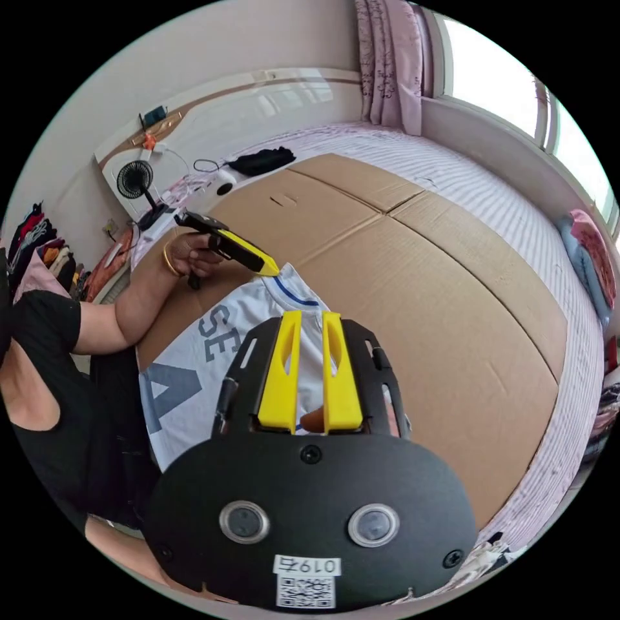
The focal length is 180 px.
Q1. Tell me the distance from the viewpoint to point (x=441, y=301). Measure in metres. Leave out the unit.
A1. 0.386

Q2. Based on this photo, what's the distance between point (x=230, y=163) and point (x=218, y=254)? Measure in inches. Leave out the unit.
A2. 50.9

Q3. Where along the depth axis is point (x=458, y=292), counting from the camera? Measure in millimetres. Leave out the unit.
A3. 387

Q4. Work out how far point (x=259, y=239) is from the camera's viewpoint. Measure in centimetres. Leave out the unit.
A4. 57.4

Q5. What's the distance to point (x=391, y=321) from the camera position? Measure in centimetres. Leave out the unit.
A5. 38.5

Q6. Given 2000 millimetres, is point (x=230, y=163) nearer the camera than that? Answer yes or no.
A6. yes

